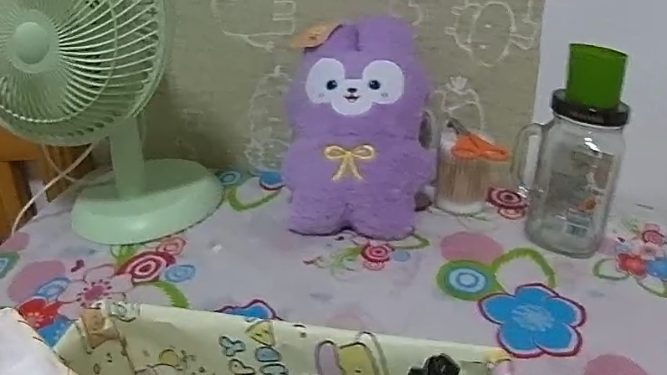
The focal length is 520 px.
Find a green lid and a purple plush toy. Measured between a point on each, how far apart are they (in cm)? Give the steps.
Green lid: at (593, 84), depth ≈ 38.0 cm
Purple plush toy: at (356, 164), depth ≈ 44.6 cm
Offset in the image plane ≈ 20.4 cm
Depth offset = 44.6 - 38.0 = 6.6 cm
Total distance = √(offset in the image plane² + depth offset²) = √(20.4² + 6.6²) = 21.4 cm
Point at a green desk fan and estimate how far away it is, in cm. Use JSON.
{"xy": [64, 32], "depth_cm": 31.8}
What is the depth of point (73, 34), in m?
0.321
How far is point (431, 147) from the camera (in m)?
0.506
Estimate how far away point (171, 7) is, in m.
0.353
